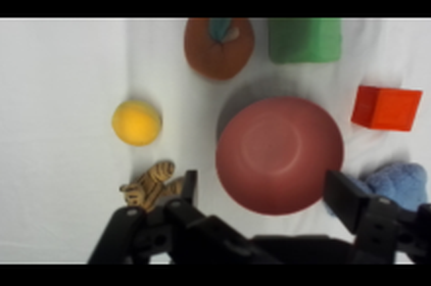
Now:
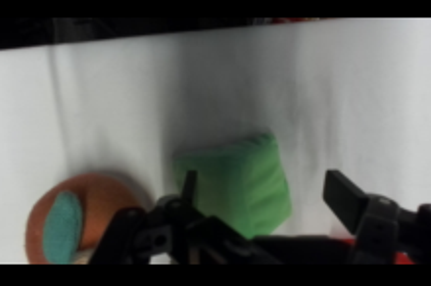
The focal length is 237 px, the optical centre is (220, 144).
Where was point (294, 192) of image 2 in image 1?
[342, 47]
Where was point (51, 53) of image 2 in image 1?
out of view
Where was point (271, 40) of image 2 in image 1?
out of view
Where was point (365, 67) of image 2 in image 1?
out of view
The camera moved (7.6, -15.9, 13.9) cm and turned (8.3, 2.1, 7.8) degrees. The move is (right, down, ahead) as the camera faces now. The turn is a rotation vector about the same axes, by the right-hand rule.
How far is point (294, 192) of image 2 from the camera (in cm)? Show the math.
Same point in image 1: (342, 47)
Lens distortion: small
With the camera's turn undone = (342, 47) rotated by (-8.3, -2.1, -7.8) degrees = (314, 72)
Shift in y = 72 − 192 = -120 px
Pixels from centre = 72 − 144 = -72 px
Depth = (focal length × move down − pixels from centre × move ahead) / shift = (237 × (-15.9) − (-72) × 13.9) / (-120) = (-3768.3 − (-1000.8)) / (-120) = -2767.5 / (-120) = 23.1 cm
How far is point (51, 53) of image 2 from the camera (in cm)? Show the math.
Same point in image 1: out of view, so can't triangulate
Depth by eye ≈ 20.1 cm
